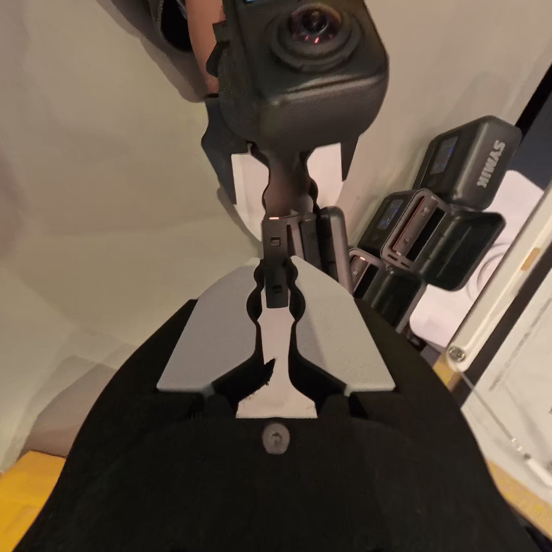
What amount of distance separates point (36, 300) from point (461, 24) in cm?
50.3

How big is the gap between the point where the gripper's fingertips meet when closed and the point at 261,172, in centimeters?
7.5

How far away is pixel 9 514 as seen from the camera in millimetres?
215

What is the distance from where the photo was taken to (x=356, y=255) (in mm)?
220

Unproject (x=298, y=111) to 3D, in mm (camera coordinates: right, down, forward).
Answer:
(7, -48, 68)

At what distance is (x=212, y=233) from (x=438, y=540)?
0.793 feet

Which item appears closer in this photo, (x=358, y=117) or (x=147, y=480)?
(x=147, y=480)

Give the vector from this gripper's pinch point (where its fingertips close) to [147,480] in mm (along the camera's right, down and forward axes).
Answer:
(-24, 47, -100)

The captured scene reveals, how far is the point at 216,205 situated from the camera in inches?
9.31

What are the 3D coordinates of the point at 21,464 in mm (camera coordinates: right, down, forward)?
(-278, 205, 252)

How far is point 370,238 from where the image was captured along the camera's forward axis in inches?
9.62

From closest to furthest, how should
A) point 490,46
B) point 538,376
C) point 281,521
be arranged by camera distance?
point 281,521, point 538,376, point 490,46

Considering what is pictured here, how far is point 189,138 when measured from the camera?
0.22 m

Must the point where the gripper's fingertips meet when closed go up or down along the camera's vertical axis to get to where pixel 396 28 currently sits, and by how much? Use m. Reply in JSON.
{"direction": "up", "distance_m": 0.227}

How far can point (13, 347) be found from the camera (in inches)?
9.42

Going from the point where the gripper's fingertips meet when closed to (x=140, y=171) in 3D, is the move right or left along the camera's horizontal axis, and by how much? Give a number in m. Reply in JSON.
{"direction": "left", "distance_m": 0.128}

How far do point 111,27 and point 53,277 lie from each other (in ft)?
0.74

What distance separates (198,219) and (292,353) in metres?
0.20

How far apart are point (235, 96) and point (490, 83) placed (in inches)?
11.62

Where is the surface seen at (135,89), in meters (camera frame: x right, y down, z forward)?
(-0.123, -0.163, 0.203)

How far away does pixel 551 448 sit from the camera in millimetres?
157

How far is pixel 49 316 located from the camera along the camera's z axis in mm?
237

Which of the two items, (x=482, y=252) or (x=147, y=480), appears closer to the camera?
(x=147, y=480)

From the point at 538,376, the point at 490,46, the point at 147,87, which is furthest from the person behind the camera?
the point at 490,46

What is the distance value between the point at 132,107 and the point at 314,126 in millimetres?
218

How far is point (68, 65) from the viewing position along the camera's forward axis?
19.2cm

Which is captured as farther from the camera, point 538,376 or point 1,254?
point 1,254
